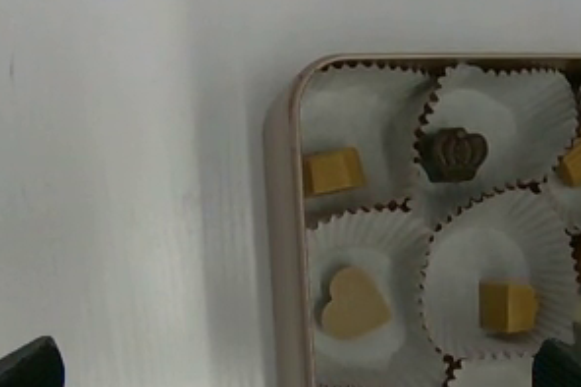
If the tan cube at column 505, row 305 slid into the tan heart, which way would the tan heart get knocked from the camera's view, right or left?
Answer:
Left.
If the photo were rotated 180 degrees, which side of the tan heart would the tan cube at column 505, row 305 be on, right or left?
Answer:
Left.
